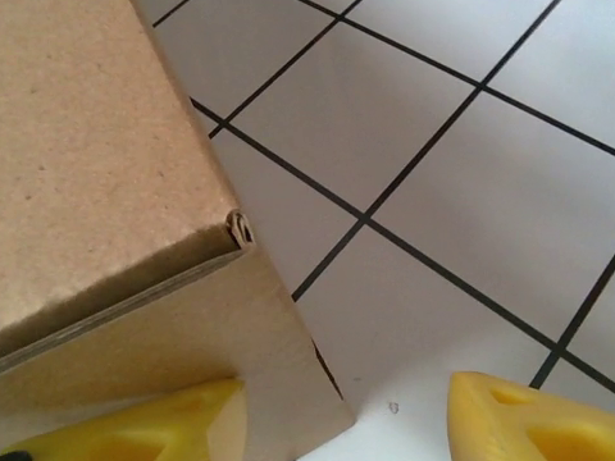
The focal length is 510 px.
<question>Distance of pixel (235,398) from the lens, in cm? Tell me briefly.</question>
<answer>From the lens, pixel (235,398) is about 8.8 cm away.</answer>
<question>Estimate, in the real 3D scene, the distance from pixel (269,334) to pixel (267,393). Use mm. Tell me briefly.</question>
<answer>Between pixel (269,334) and pixel (267,393), the distance is 29 mm.</answer>
